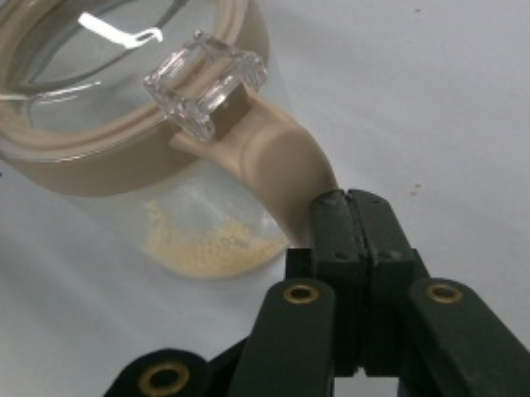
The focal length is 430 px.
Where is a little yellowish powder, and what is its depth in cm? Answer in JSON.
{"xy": [225, 253], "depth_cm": 17.8}
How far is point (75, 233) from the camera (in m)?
0.198
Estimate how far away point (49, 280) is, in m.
0.189
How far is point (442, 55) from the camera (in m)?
0.203
